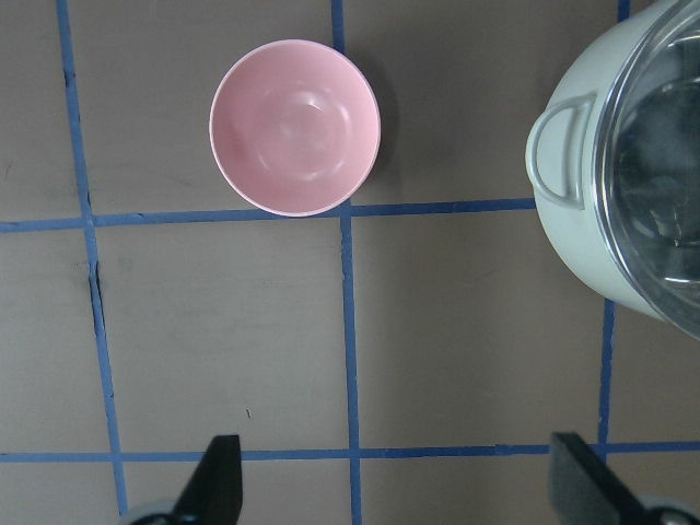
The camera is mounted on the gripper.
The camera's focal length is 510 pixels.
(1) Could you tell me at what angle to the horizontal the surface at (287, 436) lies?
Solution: 0 deg
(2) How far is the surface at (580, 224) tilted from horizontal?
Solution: 87 deg
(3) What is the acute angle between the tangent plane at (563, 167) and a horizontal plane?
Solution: 79 deg
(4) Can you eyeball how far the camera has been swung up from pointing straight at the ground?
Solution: 10 deg
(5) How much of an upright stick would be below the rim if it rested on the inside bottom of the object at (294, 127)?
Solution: 4.8cm
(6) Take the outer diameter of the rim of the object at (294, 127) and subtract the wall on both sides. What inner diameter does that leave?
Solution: 12.5cm
